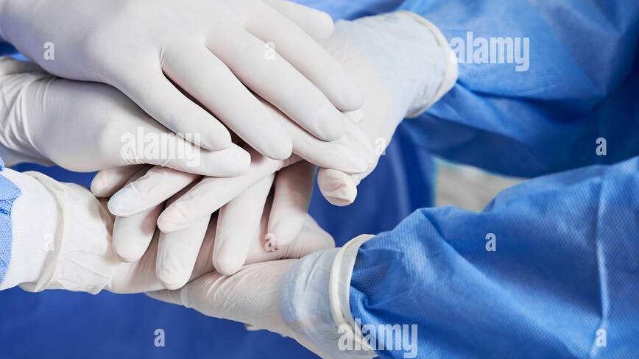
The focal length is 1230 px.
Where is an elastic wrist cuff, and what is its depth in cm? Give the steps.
Location: (52, 239)
Edges: (45, 289), (56, 180)
Size in pixels = √((56 - 45)² + (289 - 180)²) = 110 px
True size ≈ 6.2 cm
Distance = focal length × true size / size in pixels = 1230 × 6.2 / 110 = 69.3 cm
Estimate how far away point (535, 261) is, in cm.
59.8
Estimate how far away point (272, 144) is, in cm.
68.2
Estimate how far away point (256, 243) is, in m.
0.74
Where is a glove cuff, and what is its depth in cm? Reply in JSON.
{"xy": [326, 305], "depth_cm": 65.8}
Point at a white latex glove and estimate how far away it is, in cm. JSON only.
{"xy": [156, 35], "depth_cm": 68.3}
